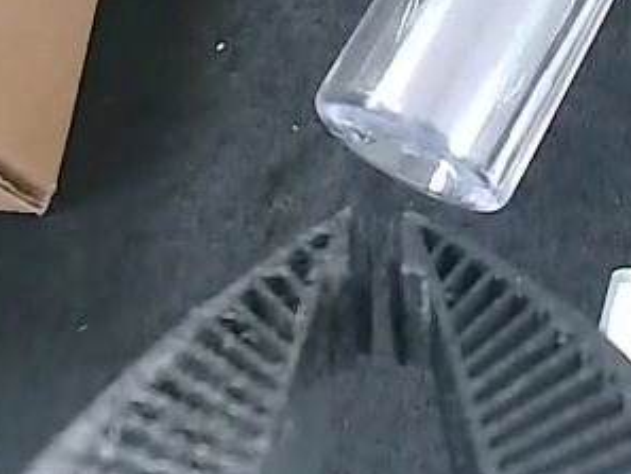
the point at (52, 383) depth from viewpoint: 20.9 cm
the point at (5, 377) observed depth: 21.1 cm
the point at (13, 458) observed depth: 20.7 cm
